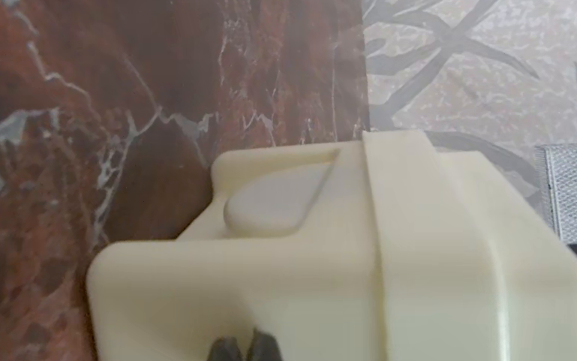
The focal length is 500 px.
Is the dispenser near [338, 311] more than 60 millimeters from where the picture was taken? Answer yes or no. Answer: Yes
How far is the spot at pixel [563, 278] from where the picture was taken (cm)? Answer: It's about 9.8 centimeters away.
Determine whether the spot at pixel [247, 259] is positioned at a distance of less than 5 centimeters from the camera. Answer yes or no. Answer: No
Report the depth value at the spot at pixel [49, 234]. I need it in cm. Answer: That's 10.5 centimeters.
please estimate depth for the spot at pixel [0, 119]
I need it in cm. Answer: 9.1 centimeters, roughly.
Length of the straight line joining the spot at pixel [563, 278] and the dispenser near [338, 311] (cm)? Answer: Roughly 4.0 centimeters.
